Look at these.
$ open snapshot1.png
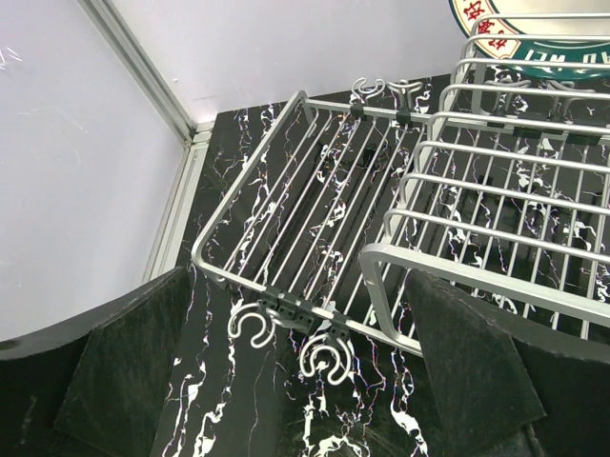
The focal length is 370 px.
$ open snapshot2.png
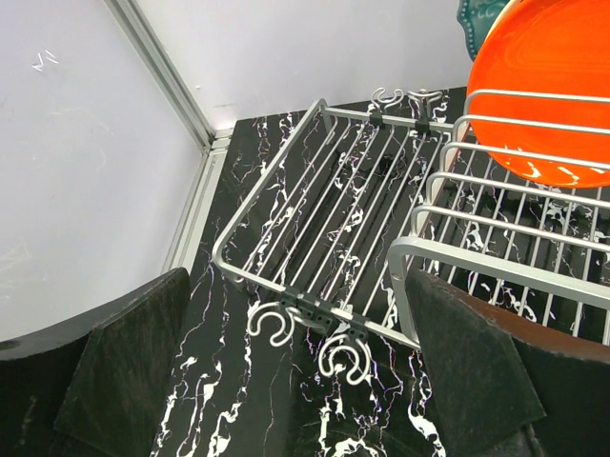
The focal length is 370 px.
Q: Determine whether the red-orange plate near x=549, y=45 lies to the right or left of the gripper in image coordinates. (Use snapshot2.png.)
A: right
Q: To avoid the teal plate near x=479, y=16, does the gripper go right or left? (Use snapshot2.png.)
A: left
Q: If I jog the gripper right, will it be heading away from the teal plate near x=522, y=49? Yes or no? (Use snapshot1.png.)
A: No
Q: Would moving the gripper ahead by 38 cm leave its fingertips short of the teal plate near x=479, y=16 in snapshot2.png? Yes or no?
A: No
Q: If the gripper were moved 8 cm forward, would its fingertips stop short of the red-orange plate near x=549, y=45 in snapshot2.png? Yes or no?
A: Yes
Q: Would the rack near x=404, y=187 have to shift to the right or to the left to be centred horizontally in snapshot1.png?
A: left
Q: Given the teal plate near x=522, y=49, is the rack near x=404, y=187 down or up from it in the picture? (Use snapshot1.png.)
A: down
